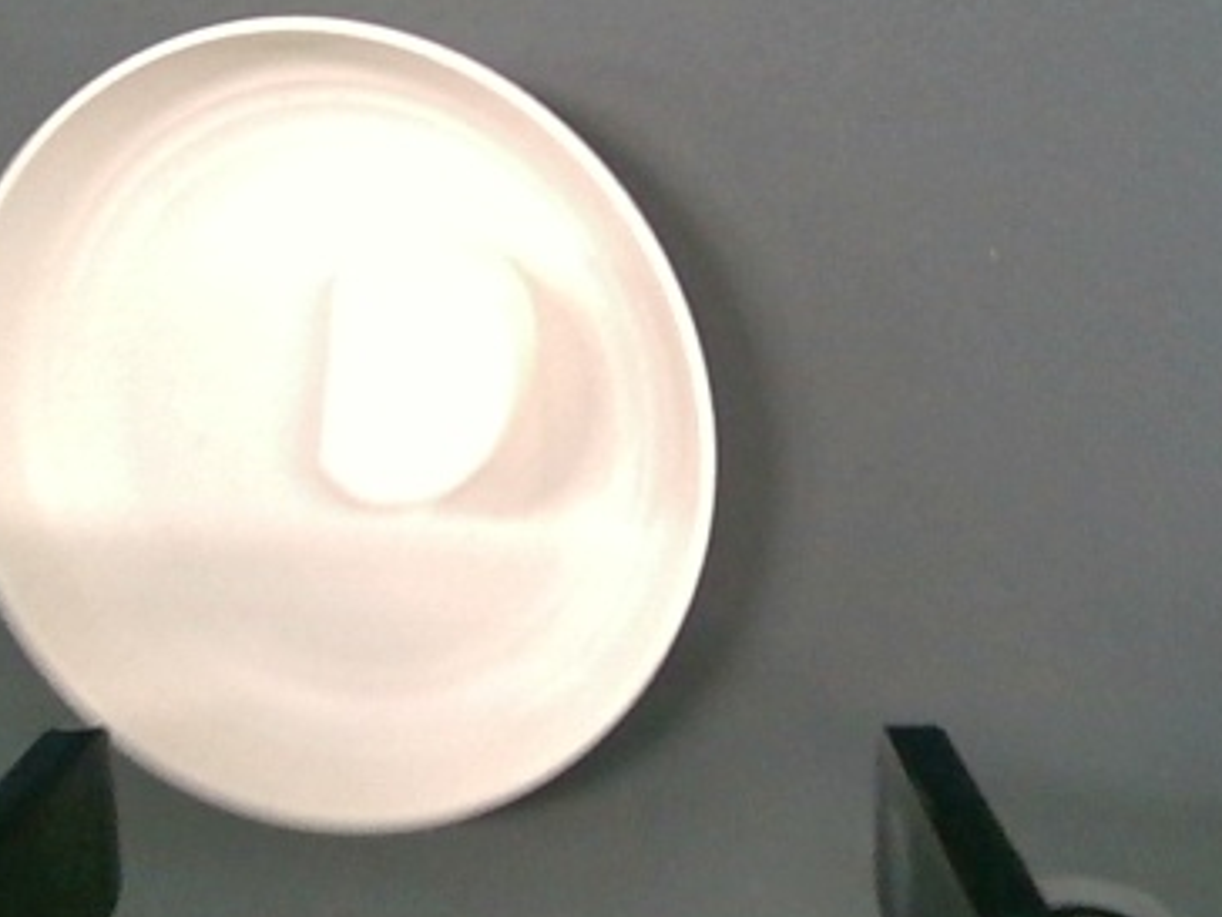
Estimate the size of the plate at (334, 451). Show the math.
Physical size ≈ 19.4 cm
Edge pixels: (37, 133), (619, 715)
Size in pixels = √((619 - 37)² + (715 - 133)²) = 823 px
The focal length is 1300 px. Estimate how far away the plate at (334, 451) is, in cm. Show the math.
Distance = focal length × physical size / size in pixels = 1300 × 19.4 / 823 = 30.6 cm
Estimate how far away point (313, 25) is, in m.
0.294
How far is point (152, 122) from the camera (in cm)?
31.5
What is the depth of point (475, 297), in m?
0.287
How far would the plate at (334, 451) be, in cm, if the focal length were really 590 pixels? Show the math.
Distance = focal length × physical size / size in pixels = 590 × 19.4 / 823 = 13.9 cm
